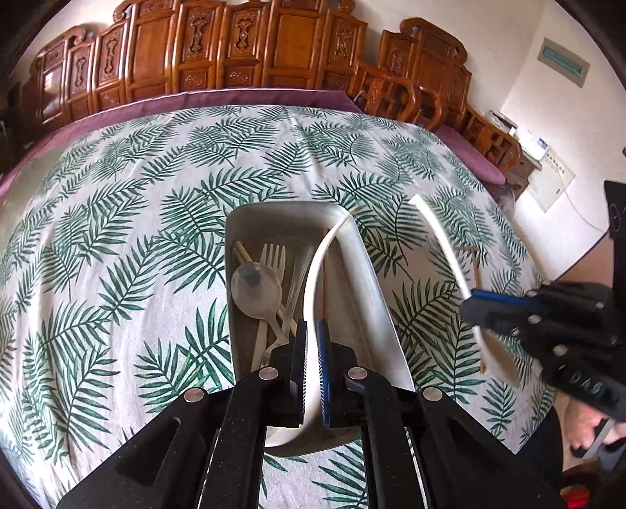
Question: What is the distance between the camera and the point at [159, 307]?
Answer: 20 centimetres

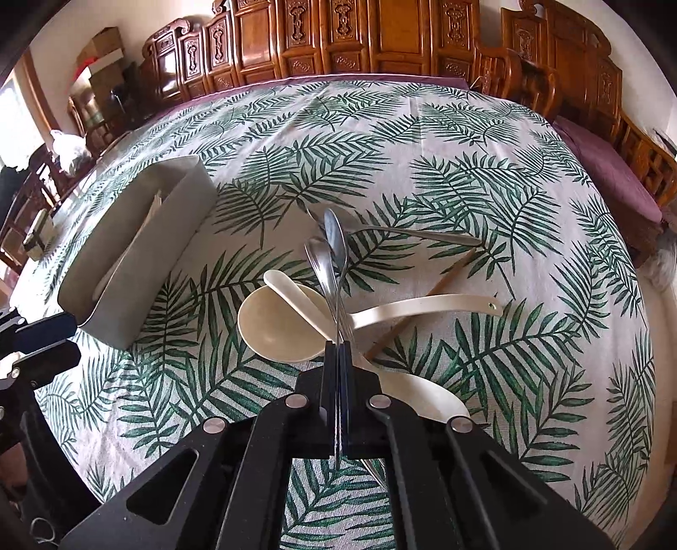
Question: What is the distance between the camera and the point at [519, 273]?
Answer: 17 centimetres

